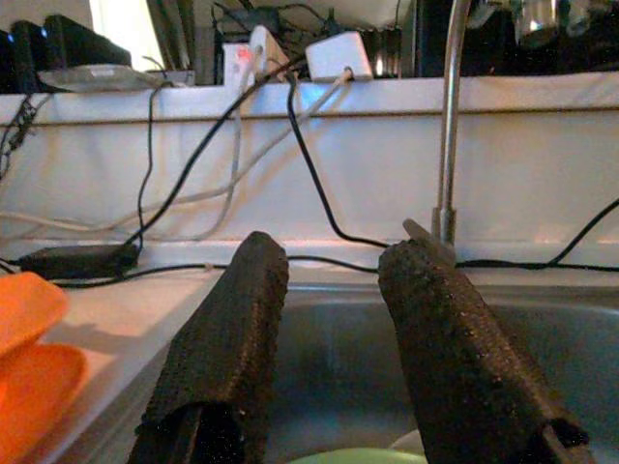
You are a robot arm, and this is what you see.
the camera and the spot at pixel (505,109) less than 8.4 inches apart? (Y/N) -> N
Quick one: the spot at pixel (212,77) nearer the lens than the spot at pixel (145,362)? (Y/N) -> N
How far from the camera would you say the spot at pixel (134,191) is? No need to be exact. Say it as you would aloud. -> Twenty-one inches
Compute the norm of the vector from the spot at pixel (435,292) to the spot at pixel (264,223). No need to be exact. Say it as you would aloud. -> Eighteen inches
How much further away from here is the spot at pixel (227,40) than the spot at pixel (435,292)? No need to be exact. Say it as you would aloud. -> Eighteen inches
